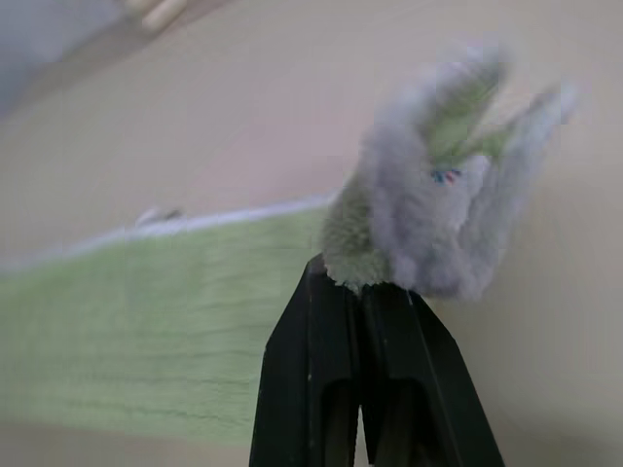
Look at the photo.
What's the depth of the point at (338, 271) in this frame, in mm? Somewhere near 71 millimeters.
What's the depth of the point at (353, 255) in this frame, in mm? Somewhere near 72 millimeters.
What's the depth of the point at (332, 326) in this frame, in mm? Somewhere near 64 millimeters.
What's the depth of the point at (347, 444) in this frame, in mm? Somewhere near 63 millimeters.
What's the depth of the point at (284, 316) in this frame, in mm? Somewhere near 68 millimeters.
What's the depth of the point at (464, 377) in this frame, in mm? Somewhere near 61 millimeters.
